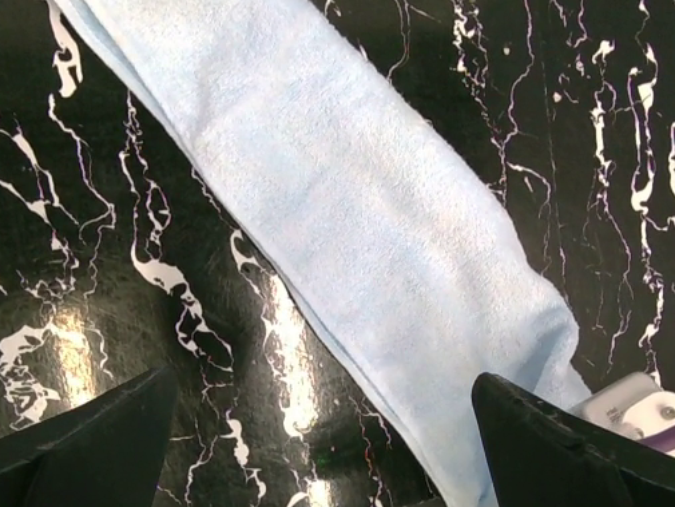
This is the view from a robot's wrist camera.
Query: Do we move right or left to line up with the towel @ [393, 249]?
Result: Right, judging by the image.
Query: How much approach distance remains between the fingertips and the towel? (in inches)
Result: It's 6 in.
